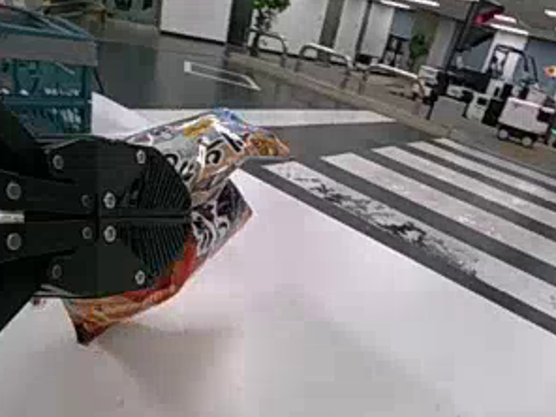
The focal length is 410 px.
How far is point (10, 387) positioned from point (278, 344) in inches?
7.24

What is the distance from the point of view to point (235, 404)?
0.28 metres

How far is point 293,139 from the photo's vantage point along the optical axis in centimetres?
394.4

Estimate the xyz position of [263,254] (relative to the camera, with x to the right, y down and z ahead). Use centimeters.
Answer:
(-1.5, 5.3, 47.5)

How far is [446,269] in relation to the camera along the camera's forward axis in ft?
7.07

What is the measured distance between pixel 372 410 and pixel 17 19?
761 millimetres

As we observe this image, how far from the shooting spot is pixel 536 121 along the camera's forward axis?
606.2cm

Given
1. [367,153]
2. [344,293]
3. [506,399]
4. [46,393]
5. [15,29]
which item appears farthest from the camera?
[367,153]

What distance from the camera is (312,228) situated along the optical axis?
22.14 inches

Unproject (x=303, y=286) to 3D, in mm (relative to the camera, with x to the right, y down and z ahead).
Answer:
(28, 82, 430)

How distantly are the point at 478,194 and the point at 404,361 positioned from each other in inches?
146.42

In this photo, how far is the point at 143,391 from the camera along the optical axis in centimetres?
28.3

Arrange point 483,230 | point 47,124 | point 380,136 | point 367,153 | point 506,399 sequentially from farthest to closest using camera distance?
point 380,136 > point 367,153 > point 483,230 > point 47,124 > point 506,399

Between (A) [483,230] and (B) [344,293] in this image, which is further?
(A) [483,230]

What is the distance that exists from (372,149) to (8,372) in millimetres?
4237

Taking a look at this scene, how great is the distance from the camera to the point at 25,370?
28.3cm

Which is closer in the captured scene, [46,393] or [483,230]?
[46,393]

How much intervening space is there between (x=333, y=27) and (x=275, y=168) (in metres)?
8.28

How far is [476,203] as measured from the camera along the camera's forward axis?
3374mm

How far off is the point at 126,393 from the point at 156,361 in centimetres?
3.2

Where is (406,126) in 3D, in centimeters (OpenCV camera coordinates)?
(197.1, -125.2, 608.9)

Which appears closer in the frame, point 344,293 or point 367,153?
point 344,293

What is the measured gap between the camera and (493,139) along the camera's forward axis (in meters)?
6.58
